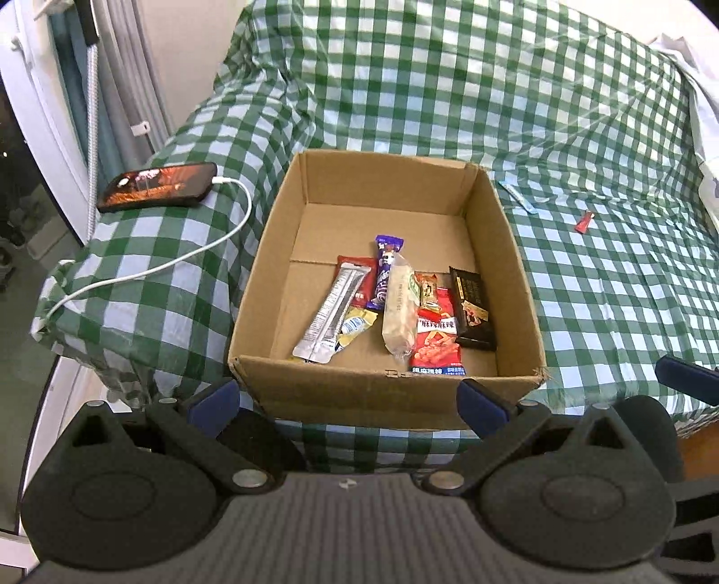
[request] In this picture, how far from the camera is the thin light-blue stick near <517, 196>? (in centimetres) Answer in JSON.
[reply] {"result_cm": 57.9}
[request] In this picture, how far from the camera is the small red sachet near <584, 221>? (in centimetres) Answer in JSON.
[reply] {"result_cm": 54.0}
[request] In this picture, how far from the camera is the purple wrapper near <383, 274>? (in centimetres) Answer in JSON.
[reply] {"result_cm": 40.9}
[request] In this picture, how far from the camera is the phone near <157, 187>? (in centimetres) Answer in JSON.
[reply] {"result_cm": 33.6}
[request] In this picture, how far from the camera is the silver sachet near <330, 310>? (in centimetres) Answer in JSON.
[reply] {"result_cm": 36.4}
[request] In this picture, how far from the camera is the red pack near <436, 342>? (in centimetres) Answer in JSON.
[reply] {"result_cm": 36.6}
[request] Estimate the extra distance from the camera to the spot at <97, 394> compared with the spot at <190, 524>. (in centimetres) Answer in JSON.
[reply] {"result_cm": 74.2}
